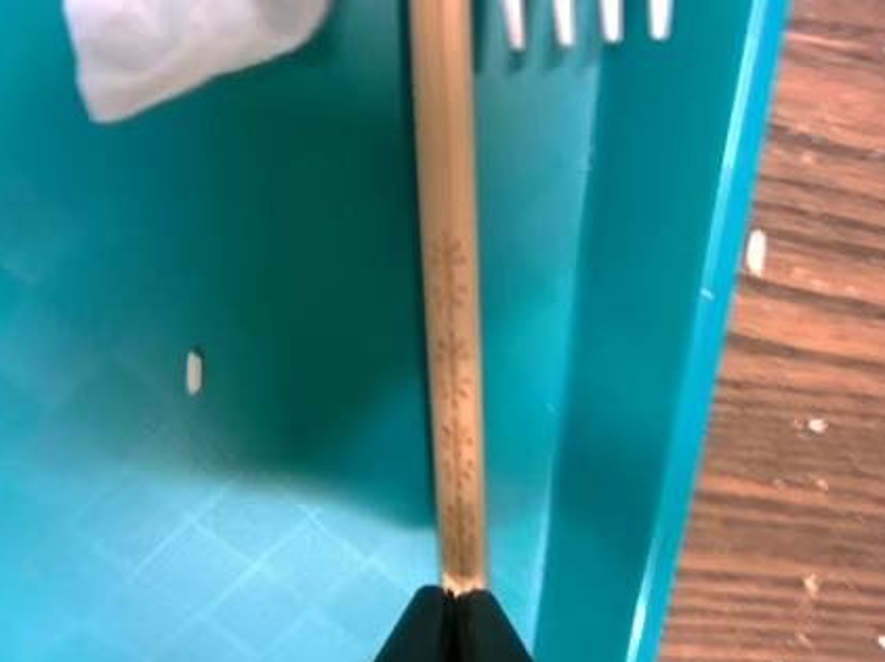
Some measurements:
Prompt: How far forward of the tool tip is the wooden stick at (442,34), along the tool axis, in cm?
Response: 1.9 cm

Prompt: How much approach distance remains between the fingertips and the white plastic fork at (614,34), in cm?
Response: 2.6 cm

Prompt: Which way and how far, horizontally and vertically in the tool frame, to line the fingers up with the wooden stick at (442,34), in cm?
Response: left by 0.1 cm / up by 7.4 cm

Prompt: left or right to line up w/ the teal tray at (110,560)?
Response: left

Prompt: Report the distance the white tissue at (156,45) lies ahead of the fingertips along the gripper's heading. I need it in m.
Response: 0.018 m

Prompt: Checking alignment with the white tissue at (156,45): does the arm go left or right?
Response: left

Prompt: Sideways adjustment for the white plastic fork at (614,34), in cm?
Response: right by 2.1 cm

